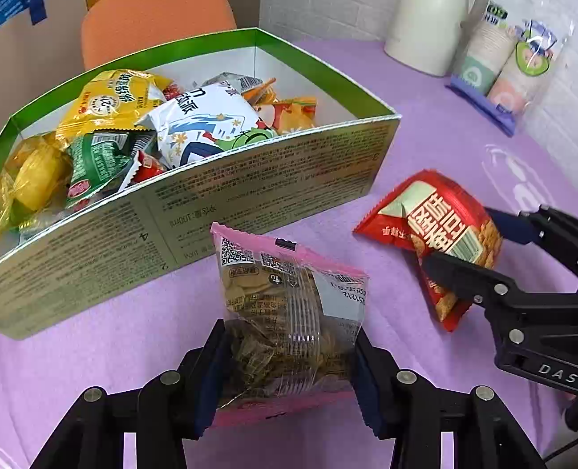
How far do you reckon the surface at <454, 244> is from the surface at <307, 149> in millimetres? A rough figure will do. Reply in plain English.
Answer: approx 93 mm
Which is at less depth: the surface at <364, 233> or the surface at <95, 272>? Reply in plain English.
Answer: The surface at <95, 272> is the nearer one.
What's the camera depth reading for the surface at <159, 370> in millimetres? A rough figure will do. Reply in plain English.
Answer: Around 115 mm.
From the camera, how far is the surface at <454, 244> in millimetres? A rough figure will do. Reply in plain English.
Answer: It's about 131 mm away.
What's the z-distance of the surface at <376, 30> from the camera in millimetres? A rough figure will do. Reply in plain English.
Answer: The depth is 500 mm.
how much further back is the surface at <443, 138> compared to the surface at <307, 149>
(in millimetres) A rough figure will do. Reply in plain English.
Answer: 135 mm more distance.
What distance separates the surface at <95, 272> from the surface at <443, 138> in millimetres? A rough figure will do. Reply in plain English.
Answer: It's about 329 mm.
need distance the surface at <376, 30> to the surface at <364, 233>
(in millimetres) A rough figure will do. Reply in plain English.
Answer: That's roughly 619 mm.
